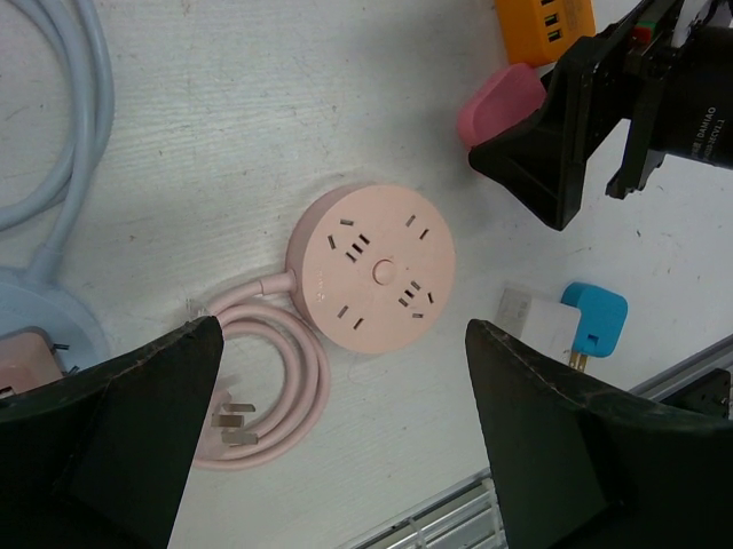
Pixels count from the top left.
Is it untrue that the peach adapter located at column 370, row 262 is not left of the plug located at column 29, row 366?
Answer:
No.
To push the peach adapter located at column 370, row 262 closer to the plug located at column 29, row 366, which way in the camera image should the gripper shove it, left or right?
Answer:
Left.
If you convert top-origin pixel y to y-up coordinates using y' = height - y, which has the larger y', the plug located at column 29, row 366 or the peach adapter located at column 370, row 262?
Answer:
The peach adapter.
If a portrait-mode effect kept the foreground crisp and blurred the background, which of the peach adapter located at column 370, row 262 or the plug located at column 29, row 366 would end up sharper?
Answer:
The plug.
